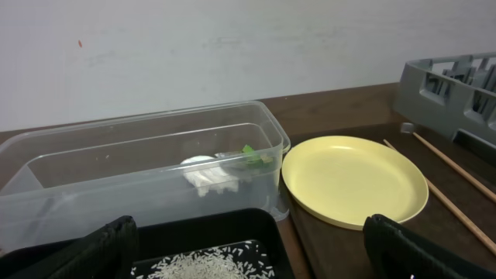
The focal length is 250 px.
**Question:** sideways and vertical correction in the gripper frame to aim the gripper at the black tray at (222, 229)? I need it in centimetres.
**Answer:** 2.8cm to the left, 13.1cm down.

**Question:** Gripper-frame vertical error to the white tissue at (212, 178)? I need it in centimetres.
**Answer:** 7.7cm down.

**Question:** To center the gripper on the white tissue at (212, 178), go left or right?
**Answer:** Left.

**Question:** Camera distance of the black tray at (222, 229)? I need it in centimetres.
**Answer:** 26.8cm.

